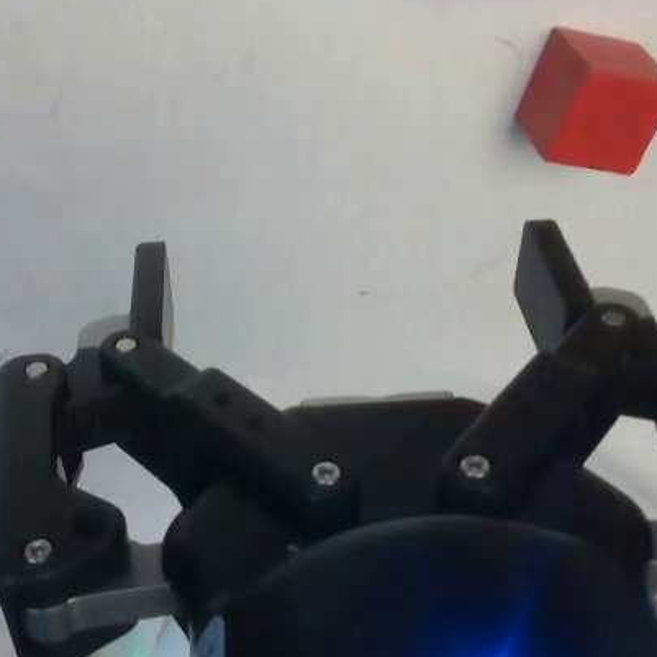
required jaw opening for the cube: 0.07 m
